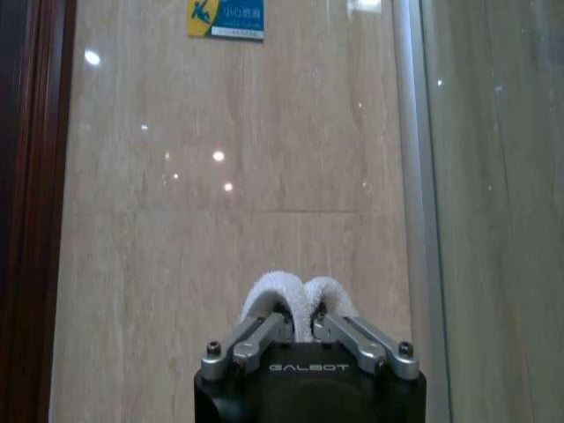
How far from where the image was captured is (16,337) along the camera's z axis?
0.330 m

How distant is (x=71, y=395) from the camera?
33.5 centimetres

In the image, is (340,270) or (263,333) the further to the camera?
(340,270)

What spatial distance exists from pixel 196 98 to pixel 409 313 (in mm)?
369

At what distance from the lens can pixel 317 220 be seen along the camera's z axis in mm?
397

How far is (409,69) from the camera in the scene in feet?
1.396

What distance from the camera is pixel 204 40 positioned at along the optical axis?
41.7cm

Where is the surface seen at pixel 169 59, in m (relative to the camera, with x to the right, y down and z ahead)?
(-0.164, -0.171, 0.407)

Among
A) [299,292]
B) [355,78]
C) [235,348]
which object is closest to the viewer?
[235,348]

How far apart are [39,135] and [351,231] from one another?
414 mm

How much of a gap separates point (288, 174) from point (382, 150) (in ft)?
0.470

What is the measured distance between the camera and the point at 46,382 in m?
0.333

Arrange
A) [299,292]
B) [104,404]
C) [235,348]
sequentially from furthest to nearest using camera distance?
[104,404]
[299,292]
[235,348]

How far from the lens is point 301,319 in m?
0.151

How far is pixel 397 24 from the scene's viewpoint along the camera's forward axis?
1.487 feet

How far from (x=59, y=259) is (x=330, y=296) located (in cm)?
35.8

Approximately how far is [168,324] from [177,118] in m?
0.206

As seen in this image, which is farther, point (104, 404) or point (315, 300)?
point (104, 404)

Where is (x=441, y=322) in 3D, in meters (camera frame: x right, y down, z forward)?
(0.192, 0.096, 0.353)

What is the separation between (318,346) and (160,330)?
285mm

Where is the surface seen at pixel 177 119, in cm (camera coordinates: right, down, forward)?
(-14.8, -10.3, 39.5)

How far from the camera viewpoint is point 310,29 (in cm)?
43.8

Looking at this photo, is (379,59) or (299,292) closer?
(299,292)
